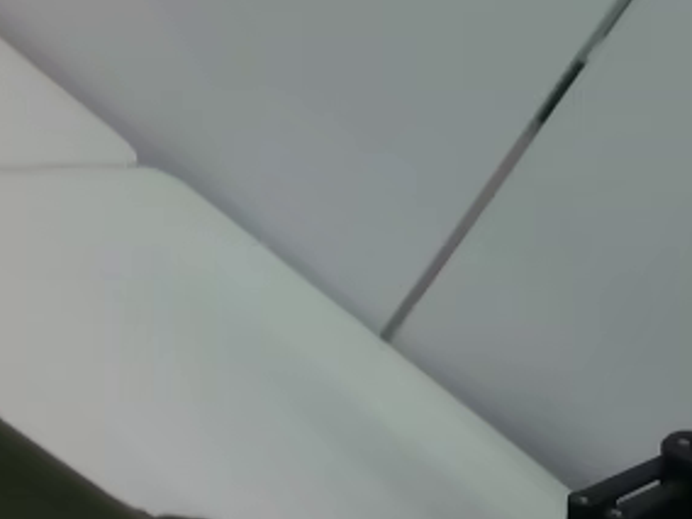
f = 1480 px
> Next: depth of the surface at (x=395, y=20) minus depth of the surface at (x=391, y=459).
14.1 centimetres.
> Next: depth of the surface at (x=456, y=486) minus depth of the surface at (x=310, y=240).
-14.7 centimetres.
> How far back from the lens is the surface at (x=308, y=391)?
72.2 centimetres.
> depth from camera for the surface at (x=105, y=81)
91.1 centimetres.
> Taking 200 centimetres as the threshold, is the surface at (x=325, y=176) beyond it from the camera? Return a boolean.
False
